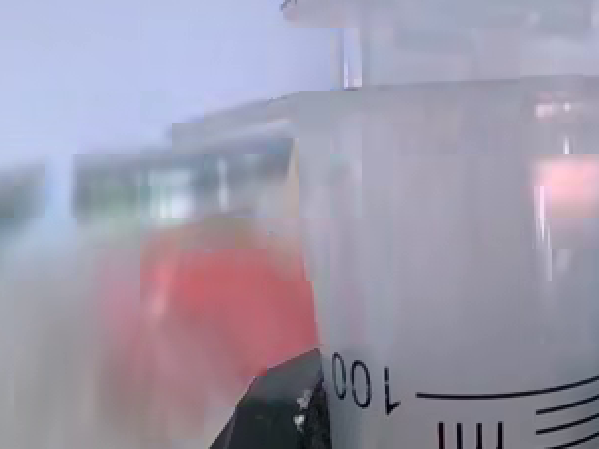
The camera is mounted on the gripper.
(1) Estimate the distance between the camera and the surface at (384, 444). (Unit: millimetres)
Solution: 76 mm
(2) Find the real distance, not the image one, between the surface at (408, 301) and the surface at (433, 327). (Unit: millimetres)
Solution: 3 mm
(3) For this image, determine the depth of the surface at (305, 165). (Unit: millimetres)
Solution: 81 mm
(4) I'd like the distance from the camera to the surface at (295, 432). (Unit: millimetres)
Solution: 75 mm
(5) How far away does the surface at (433, 327) sit from the point where this was shot in millimetres?
Solution: 73 mm
(6) In three-dimensional space, how far apart are the surface at (305, 165) and the surface at (426, 175) in millimetres?
Solution: 14 mm
